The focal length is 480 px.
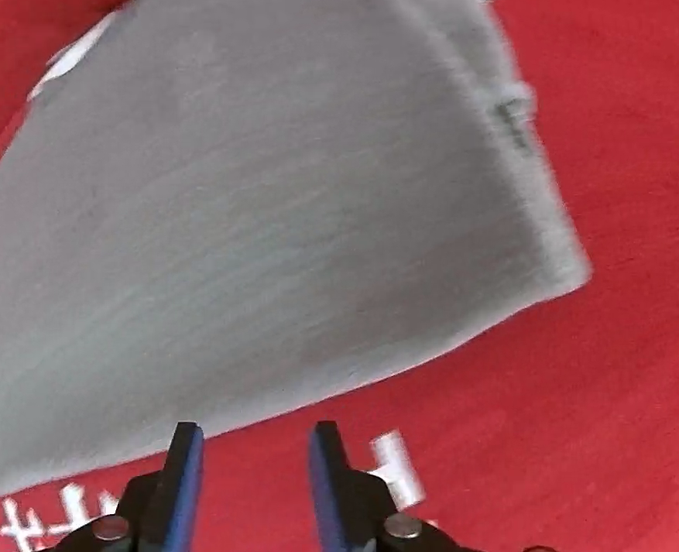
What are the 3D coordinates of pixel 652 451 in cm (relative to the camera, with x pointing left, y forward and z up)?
(-12.0, 14.1, -6.0)

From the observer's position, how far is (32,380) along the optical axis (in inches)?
10.00

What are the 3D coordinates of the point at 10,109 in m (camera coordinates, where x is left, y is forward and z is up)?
(0.278, 0.326, 0.155)

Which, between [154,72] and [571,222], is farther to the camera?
[154,72]

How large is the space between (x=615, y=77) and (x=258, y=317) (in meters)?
0.183

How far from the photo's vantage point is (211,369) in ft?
0.667

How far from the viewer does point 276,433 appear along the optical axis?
19.8 cm

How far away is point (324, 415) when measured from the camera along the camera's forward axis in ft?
0.625

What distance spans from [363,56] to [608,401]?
160 mm

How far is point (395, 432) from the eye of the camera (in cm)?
17.8

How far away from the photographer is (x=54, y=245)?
24.4 centimetres

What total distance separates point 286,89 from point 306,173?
0.130ft

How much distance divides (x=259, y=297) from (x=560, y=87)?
6.05 inches

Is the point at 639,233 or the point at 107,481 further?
the point at 107,481

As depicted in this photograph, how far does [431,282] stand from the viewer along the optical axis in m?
0.169

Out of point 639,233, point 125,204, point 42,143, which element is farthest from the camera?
point 42,143

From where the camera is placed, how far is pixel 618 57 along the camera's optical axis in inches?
6.27

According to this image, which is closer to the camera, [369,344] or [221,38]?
[369,344]

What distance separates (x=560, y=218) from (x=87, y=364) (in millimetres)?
242

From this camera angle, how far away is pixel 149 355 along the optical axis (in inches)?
8.64

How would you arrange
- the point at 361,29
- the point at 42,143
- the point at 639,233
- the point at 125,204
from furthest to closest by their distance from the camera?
the point at 42,143
the point at 125,204
the point at 361,29
the point at 639,233

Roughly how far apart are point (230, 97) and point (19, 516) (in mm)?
352

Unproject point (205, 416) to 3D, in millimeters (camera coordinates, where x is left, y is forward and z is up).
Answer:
(59, 202, -64)
